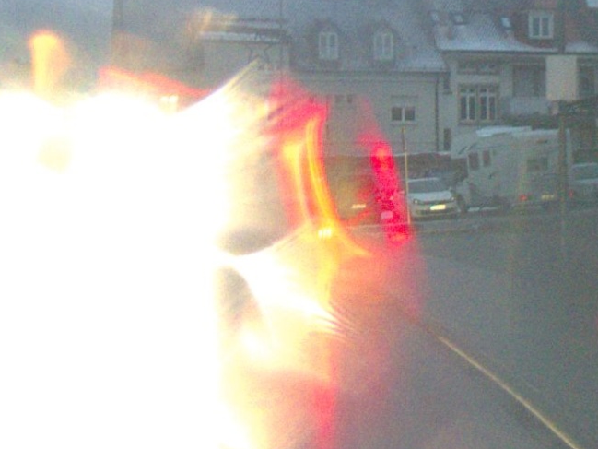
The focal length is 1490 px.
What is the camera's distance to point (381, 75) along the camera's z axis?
74.9 meters

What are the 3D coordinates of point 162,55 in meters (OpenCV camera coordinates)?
(-6.63, -7.89, 73.40)

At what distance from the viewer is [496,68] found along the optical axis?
3073 inches

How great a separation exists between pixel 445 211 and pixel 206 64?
2406cm

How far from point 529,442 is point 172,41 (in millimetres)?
66222

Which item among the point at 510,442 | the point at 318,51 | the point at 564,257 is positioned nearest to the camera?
the point at 510,442

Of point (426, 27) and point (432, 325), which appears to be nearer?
point (432, 325)

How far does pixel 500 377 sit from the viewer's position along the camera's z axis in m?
12.2

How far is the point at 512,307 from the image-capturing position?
18039mm

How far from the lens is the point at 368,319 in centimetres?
1930

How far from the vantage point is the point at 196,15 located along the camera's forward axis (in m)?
75.6

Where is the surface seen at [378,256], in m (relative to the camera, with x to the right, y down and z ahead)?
(1.03, 0.40, 19.33)

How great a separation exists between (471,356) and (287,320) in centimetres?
595

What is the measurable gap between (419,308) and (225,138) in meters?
54.9

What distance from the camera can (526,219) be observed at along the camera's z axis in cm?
4489

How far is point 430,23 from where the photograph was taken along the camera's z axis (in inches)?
3054

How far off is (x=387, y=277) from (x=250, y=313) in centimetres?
182

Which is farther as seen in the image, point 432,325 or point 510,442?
point 432,325

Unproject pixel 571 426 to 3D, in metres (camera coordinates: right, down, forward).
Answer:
(1.72, 1.21, 9.30)

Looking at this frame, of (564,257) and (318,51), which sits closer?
(564,257)

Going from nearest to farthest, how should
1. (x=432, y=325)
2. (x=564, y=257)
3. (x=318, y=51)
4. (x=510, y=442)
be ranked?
(x=510, y=442)
(x=432, y=325)
(x=564, y=257)
(x=318, y=51)

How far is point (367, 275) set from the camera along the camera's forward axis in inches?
764

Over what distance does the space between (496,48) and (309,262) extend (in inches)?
2370
